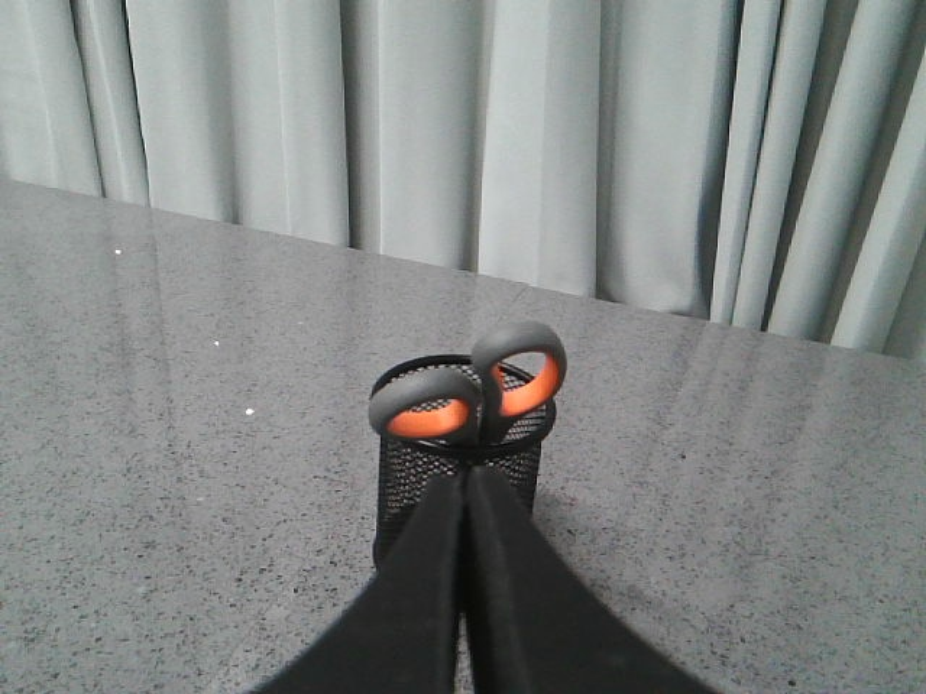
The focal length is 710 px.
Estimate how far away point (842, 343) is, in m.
0.69
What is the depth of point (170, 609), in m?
0.33
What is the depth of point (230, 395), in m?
0.49
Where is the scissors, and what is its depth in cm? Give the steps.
Position in the image: (460, 412)
Edge pixels: (395, 438), (563, 351)
Size in the image = sqrt((563 - 395)^2 + (438 - 351)^2) = 189 px
Physical size: about 7.9 cm
Depth = focal length * physical size / size in the image = 710 * 7.9 / 189 = 29.7 cm
